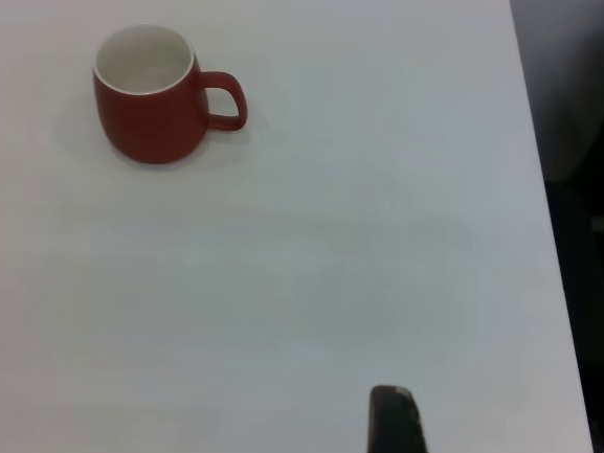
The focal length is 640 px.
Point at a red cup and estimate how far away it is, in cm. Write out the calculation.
Pixel: (129, 93)
Endpoints: (131, 27), (193, 149)
Span in the image = √((193 - 131)² + (149 - 27)²) = 137 px
Actual span ≈ 11.1 cm
Distance = focal length · actual span / span in the image = 640 · 11.1 / 137 = 51.9 cm
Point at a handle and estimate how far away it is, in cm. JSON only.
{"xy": [210, 78], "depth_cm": 53.2}
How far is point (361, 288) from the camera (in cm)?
51.4
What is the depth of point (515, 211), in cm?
55.7
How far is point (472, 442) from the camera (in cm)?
45.8
